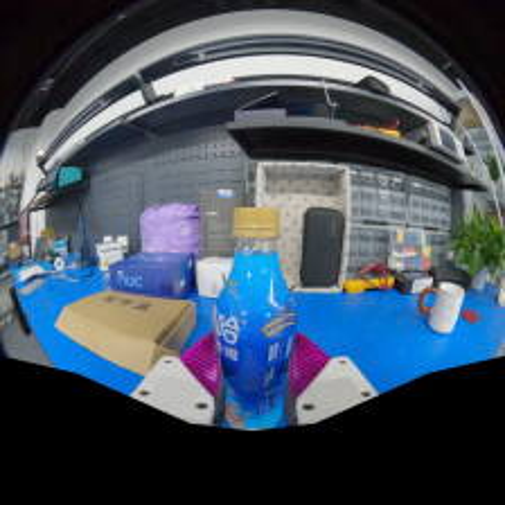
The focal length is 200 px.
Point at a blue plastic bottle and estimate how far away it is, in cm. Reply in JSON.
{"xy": [255, 319], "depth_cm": 9.8}
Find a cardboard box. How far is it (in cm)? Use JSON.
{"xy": [131, 332], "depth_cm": 22.1}
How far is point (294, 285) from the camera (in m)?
0.535
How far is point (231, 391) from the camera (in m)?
0.123
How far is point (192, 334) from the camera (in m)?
0.337
